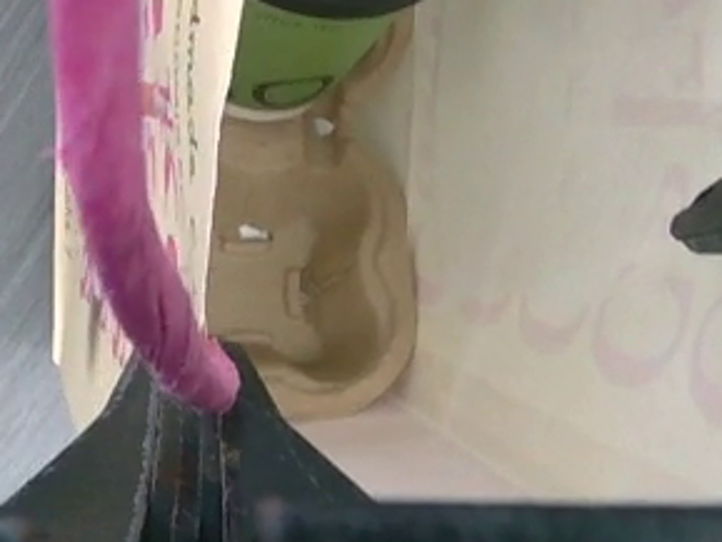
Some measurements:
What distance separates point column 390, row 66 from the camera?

Approx. 35.0 centimetres.

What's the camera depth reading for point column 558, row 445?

Approx. 28.1 centimetres.

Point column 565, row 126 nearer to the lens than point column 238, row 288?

Yes.

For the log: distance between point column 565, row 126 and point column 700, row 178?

Approx. 5.2 centimetres.

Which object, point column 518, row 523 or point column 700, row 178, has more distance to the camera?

Point column 700, row 178.

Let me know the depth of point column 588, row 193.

Approx. 27.6 centimetres.

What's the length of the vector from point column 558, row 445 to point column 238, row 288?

Approx. 13.3 centimetres.

